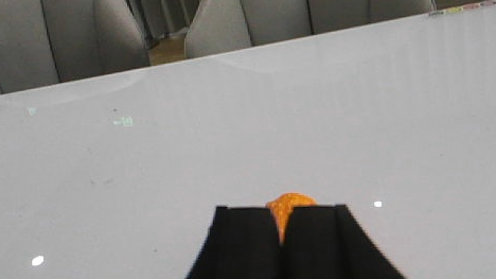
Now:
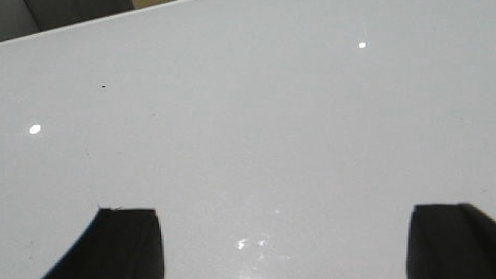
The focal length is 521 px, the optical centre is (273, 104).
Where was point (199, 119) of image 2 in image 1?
[196, 124]
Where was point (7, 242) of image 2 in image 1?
[2, 205]
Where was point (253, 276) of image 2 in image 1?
hidden
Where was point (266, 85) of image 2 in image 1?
[259, 102]
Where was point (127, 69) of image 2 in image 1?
[139, 98]
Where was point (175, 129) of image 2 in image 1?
[172, 131]
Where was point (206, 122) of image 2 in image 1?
[201, 126]
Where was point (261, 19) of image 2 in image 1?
[262, 66]
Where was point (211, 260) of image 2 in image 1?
[187, 207]
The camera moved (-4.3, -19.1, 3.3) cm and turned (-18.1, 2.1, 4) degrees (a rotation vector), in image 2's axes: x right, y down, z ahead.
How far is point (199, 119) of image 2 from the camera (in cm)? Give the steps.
In image 1: (196, 124)
Lens distortion: small
With the camera's turn undone = (196, 124) rotated by (18.1, -2.1, -4) degrees = (169, -38)
Parallax in y = -38 - 119 = -157 px
Pixels from centre = -38 - 104 = -142 px
Depth = (focal length * move down - pixels from centre * move ahead) / parallax = (521 * (-19.1) - (-142) * 3.3) / (-157) = (-9951.1 - (-468.6)) / (-157) = -9482.5 / (-157) = 60.4 cm
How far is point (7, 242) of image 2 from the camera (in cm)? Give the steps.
In image 1: (2, 205)
Lens distortion: small
With the camera's turn undone = (2, 205) rotated by (18.1, -2.1, -4) degrees = (-16, 59)
Parallax in y = 59 - 242 = -183 px
Pixels from centre = 59 - 104 = -45 px
Depth = (focal length * move down - pixels from centre * move ahead) / parallax = (521 * (-19.1) - (-45) * 3.3) / (-183) = (-9951.1 - (-148.5)) / (-183) = -9802.6 / (-183) = 53.6 cm
